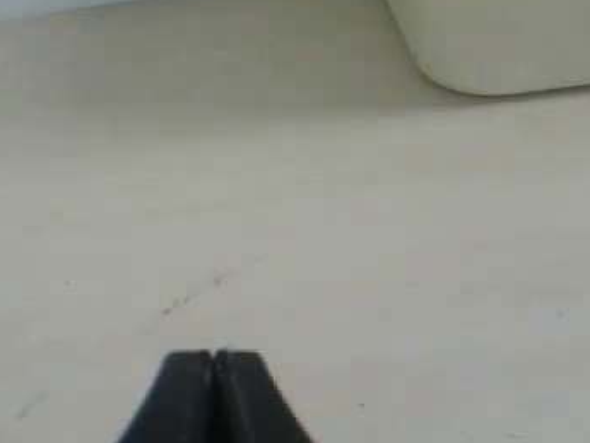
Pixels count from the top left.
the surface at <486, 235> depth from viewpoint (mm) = 399
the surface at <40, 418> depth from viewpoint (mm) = 331
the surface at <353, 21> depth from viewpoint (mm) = 585
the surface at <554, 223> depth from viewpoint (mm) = 402
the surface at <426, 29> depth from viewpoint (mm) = 489
